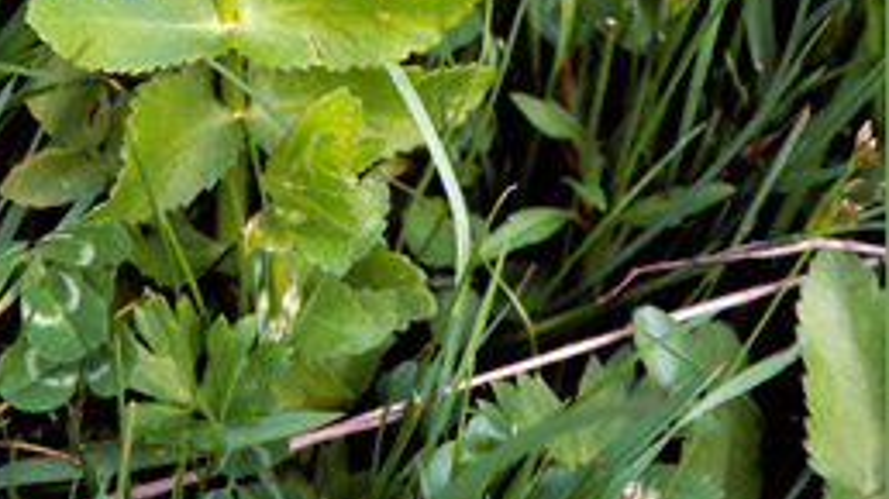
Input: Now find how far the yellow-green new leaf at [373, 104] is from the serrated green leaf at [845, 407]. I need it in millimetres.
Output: 102 millimeters
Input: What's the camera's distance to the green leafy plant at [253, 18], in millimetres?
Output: 519 millimeters
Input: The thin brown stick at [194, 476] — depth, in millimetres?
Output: 513 millimeters
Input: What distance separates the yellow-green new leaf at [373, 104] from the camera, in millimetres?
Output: 527 millimeters
